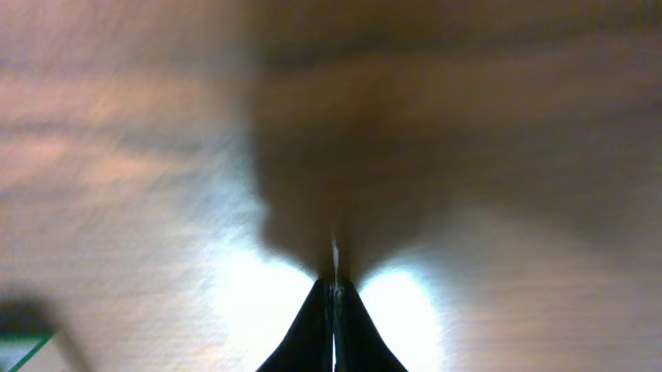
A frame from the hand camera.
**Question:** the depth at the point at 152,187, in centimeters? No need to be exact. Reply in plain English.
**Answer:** From the lens, the point at 152,187 is about 9 centimeters away.

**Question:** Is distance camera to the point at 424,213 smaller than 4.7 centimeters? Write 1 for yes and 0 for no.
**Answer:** 0

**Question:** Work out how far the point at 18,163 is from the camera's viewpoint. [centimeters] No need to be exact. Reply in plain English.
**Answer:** From the viewpoint of this photo, the point at 18,163 is 9 centimeters away.

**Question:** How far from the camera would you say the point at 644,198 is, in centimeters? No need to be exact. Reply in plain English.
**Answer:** The point at 644,198 has a depth from the camera of 8 centimeters.

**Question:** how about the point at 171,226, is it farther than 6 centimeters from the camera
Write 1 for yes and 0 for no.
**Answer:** 1

